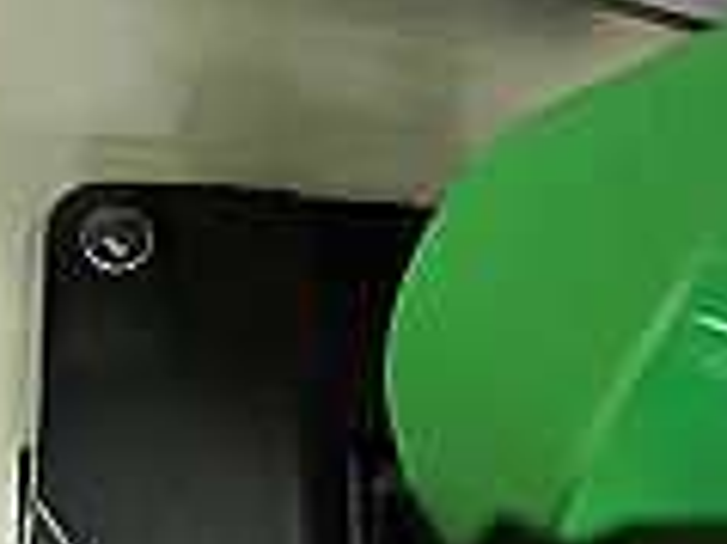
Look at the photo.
**Question:** Depth reading at the point at (9, 192)?
**Answer:** Approximately 25.6 inches

**Question:** The green bowl seen at (620, 308) — depth?
**Answer:** Approximately 3.7 inches

**Question:** How far off is the point at (595, 259) from whoever took this picture?
**Answer:** Approximately 4.0 inches

**Question:** For this image, determine the depth of the point at (626, 143).
**Answer:** Approximately 4.3 inches

**Question:** Find the depth of the point at (290, 204).
**Answer:** Approximately 19.9 inches

